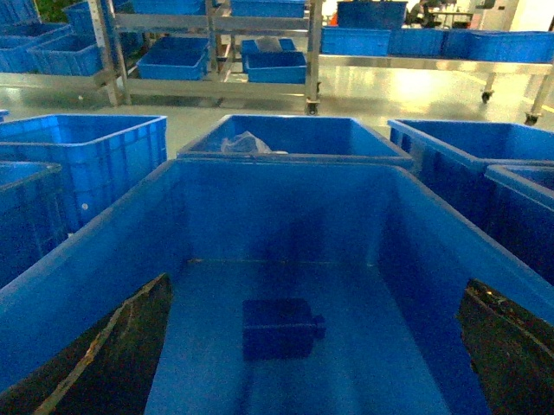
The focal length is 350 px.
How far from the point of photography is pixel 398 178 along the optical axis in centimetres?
45.2

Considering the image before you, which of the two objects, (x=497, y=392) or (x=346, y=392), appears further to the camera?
(x=346, y=392)

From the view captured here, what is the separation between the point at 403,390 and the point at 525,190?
0.265m

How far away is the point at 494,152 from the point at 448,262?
2.578 ft

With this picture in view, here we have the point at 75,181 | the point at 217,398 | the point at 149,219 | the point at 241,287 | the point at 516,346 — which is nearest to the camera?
the point at 516,346

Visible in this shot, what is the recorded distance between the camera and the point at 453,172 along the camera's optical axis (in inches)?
22.62

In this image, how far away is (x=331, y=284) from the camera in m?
0.483

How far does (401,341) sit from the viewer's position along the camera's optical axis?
0.381 metres

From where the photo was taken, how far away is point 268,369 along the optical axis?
13.86 inches

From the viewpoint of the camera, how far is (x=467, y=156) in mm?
527

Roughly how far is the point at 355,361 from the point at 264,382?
0.096m

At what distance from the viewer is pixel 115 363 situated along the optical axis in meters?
0.074

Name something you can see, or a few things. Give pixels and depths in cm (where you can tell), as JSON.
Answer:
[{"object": "deep bright-blue plastic tote", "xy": [286, 185]}, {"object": "small dark navy rectangular block", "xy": [282, 328], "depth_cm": 34.6}]

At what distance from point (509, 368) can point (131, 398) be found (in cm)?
8.7

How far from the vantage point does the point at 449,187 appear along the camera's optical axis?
593 millimetres

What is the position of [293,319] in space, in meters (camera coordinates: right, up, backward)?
(0.009, -0.105, -0.354)

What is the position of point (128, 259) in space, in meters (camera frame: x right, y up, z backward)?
(-0.146, -0.041, -0.327)

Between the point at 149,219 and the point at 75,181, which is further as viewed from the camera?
the point at 75,181
